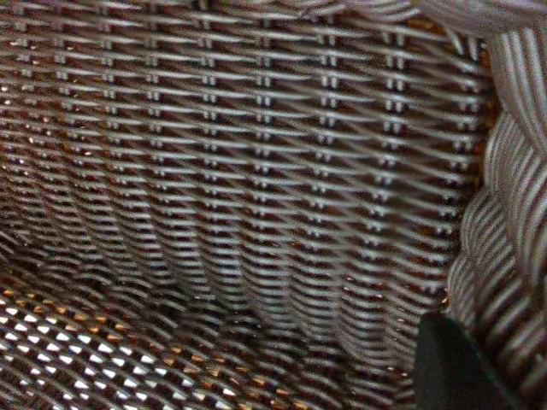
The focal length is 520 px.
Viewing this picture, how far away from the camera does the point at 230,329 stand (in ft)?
0.77

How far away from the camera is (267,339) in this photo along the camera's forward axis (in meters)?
0.23

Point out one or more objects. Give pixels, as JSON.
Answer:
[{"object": "black basket", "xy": [256, 171]}]
